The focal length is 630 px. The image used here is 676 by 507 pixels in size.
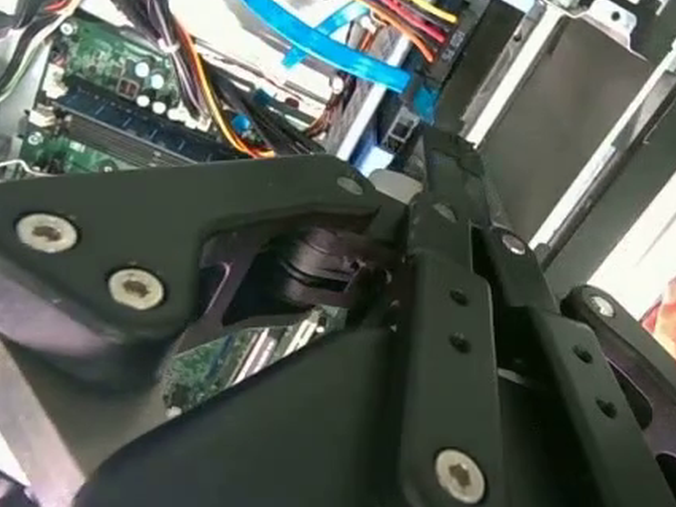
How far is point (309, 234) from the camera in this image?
4.28 inches

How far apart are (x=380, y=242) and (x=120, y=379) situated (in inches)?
2.21

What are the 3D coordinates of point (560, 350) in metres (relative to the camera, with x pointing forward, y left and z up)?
(0.090, -0.032, -0.014)

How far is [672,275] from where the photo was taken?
44.6 centimetres

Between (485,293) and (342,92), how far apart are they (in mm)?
217

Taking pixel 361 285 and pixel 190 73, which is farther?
pixel 190 73

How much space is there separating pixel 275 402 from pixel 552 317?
0.160ft

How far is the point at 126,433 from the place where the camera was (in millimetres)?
69

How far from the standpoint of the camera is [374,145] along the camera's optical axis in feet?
0.751

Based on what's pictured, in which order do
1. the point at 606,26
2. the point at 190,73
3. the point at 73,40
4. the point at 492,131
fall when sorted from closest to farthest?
the point at 606,26, the point at 190,73, the point at 73,40, the point at 492,131

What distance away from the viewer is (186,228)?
0.275 feet

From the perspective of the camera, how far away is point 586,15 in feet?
0.652

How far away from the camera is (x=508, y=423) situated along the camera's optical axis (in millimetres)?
83

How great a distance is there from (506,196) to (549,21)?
13.6cm

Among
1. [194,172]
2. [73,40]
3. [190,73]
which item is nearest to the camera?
[194,172]

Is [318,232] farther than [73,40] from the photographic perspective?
No

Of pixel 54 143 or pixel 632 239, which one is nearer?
pixel 54 143

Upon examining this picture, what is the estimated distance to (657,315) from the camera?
0.450 m

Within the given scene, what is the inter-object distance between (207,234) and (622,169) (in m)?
0.173

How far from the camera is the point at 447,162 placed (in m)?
0.145

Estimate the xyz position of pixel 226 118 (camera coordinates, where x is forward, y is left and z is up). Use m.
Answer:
(0.325, 0.056, 0.069)

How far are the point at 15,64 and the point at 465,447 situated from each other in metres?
0.368

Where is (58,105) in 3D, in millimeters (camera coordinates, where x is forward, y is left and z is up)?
(340, 147, 78)
